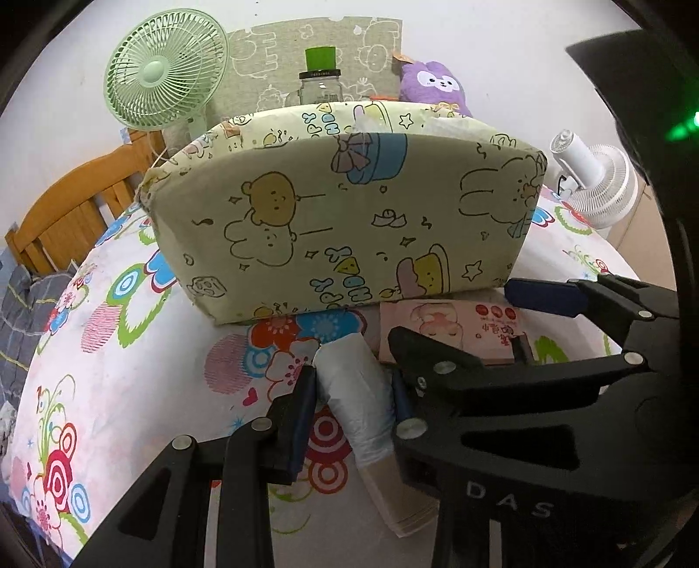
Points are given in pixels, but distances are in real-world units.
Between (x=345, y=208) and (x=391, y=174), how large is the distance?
2.3cm

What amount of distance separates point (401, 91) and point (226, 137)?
0.44 m

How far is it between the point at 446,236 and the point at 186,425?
0.17 m

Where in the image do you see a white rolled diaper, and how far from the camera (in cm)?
(356,393), 10.1 cm

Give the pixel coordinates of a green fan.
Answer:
[166,74]

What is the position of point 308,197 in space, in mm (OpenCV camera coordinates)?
(-17, -42, 98)

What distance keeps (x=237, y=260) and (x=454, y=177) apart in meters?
0.10

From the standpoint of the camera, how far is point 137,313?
0.543 ft

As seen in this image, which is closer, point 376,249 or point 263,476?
point 263,476

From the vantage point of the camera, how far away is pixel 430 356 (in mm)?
90

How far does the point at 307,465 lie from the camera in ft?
0.34

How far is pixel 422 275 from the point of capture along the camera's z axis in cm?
14.1

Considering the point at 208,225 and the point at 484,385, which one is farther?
the point at 208,225

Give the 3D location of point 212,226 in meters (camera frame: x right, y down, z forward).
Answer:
(-0.057, -0.032, 0.096)

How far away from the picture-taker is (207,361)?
139 mm

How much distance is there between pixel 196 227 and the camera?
0.309 feet

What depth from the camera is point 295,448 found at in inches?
2.87

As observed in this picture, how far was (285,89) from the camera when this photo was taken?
16.64 inches

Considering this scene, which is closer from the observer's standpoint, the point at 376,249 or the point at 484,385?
the point at 484,385

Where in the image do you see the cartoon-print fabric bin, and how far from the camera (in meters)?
(345,223), 0.110 meters

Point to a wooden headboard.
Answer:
[66, 210]
